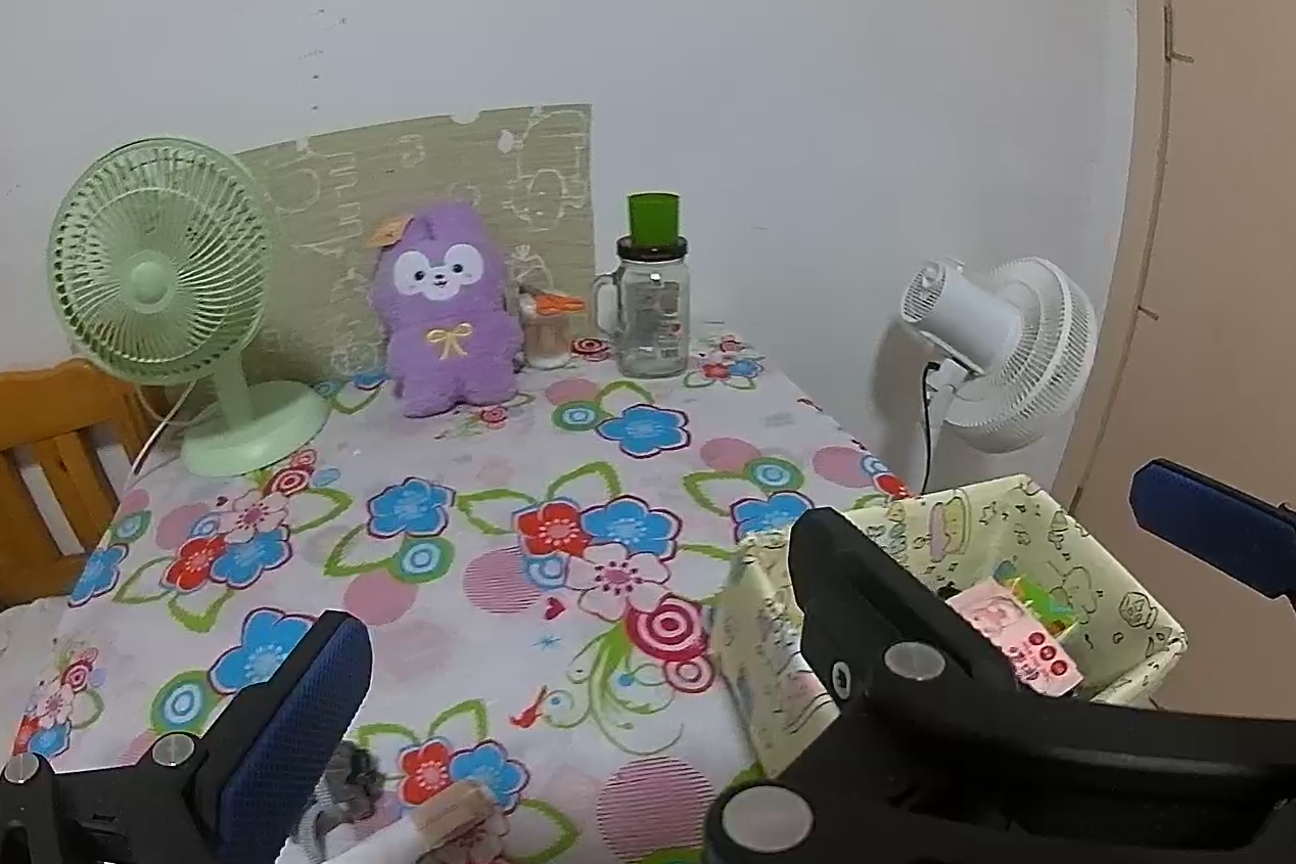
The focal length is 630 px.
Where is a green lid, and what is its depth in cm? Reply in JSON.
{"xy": [652, 214], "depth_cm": 58.5}
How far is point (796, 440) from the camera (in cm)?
54.8
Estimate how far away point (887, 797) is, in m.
0.05
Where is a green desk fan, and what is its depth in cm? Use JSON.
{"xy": [164, 232], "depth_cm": 36.6}
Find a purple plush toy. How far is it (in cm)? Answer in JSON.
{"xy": [443, 278], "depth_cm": 59.0}
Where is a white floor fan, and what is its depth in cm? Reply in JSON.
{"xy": [1016, 334], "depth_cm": 71.8}
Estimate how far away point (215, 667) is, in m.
0.33
